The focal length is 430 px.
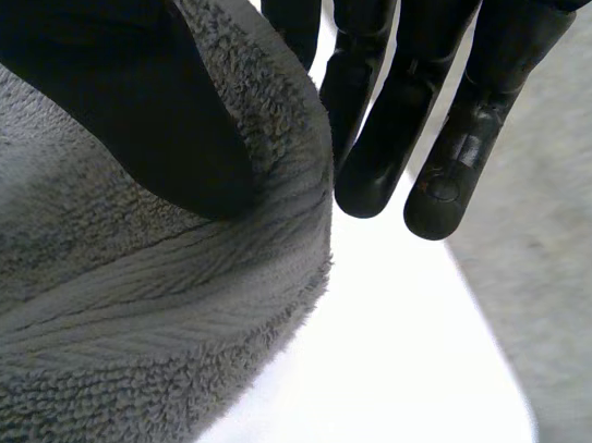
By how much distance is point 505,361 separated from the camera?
0.60 m

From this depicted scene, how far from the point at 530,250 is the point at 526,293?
0.06 m

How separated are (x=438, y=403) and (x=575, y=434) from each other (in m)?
0.26

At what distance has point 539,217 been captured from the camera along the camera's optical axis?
21.33 inches

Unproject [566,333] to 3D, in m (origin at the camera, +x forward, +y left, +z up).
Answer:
(0.548, -0.351, -0.146)

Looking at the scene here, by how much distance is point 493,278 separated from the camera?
59.1 centimetres

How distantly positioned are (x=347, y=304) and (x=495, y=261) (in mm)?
266

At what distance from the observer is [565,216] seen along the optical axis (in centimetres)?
52.4

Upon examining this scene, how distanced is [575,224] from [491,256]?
109 millimetres

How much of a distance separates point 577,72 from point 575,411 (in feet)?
1.43

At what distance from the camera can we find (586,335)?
535 mm

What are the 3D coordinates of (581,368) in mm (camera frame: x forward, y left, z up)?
(545, -370, -191)

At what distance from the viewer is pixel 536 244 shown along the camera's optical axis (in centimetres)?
54.9

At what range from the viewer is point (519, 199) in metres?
0.55

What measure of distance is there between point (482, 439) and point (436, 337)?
12.4 centimetres

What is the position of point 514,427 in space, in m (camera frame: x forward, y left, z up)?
(0.542, -0.281, -0.265)

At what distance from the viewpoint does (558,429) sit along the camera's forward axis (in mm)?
576

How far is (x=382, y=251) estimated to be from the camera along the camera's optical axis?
0.50m
